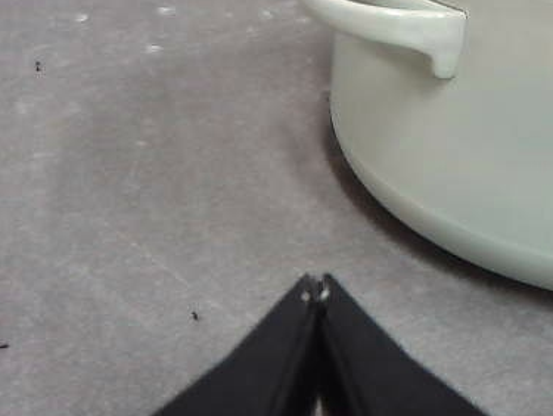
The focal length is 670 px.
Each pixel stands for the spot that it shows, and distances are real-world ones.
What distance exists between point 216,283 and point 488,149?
12.8cm

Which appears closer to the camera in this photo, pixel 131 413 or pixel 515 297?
pixel 131 413

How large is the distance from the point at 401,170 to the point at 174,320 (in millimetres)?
111

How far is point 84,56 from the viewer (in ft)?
1.546

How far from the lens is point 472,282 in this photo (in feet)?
0.944

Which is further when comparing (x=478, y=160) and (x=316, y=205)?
(x=316, y=205)

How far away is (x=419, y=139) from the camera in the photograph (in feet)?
0.840

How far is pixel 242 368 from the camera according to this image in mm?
95

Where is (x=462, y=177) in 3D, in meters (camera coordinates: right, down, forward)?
(0.070, -0.011, 0.248)

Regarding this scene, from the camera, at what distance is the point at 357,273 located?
294 millimetres

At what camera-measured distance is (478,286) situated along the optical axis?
0.938ft

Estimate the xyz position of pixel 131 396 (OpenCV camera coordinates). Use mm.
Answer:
(-51, 67, 248)

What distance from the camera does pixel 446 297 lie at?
0.282 m

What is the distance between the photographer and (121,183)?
1.149ft

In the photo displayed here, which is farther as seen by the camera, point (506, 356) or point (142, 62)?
point (142, 62)

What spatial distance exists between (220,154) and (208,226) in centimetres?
6.2

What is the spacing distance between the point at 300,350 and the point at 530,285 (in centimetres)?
21.2

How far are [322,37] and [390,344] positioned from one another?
0.420 m

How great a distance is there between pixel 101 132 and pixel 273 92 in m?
0.109

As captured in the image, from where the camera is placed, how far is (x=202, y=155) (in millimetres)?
369

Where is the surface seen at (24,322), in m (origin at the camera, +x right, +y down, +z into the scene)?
(-0.100, 0.045, 0.277)

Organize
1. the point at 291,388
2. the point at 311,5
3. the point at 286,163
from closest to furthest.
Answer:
1. the point at 291,388
2. the point at 311,5
3. the point at 286,163

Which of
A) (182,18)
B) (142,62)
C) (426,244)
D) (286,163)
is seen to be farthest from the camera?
(182,18)
